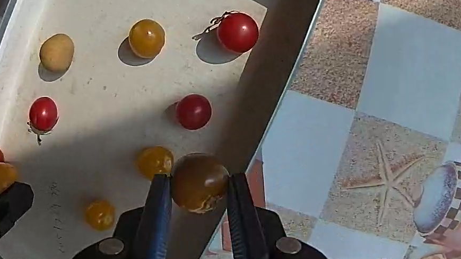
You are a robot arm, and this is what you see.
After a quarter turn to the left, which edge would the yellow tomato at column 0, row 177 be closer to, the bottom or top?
Bottom.
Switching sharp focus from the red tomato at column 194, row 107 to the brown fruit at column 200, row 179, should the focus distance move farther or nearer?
Nearer.
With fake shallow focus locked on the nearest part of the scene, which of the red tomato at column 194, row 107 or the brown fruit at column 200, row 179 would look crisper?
The brown fruit.
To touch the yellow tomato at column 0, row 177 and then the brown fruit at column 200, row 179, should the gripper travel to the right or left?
Right.
